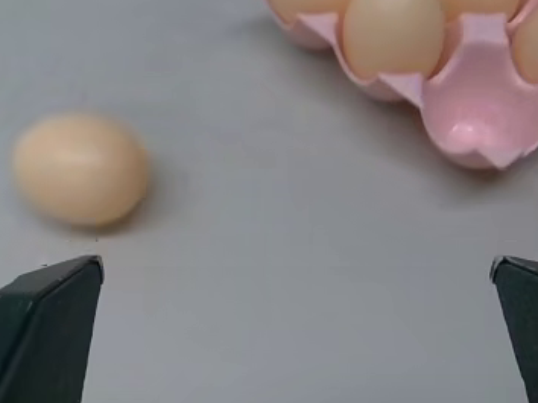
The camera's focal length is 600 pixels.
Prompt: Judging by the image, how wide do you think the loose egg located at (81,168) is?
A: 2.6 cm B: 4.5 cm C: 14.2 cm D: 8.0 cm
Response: B: 4.5 cm

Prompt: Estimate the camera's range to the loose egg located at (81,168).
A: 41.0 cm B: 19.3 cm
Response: B: 19.3 cm

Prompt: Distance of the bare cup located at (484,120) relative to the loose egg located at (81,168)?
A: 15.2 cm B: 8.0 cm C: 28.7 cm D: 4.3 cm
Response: A: 15.2 cm

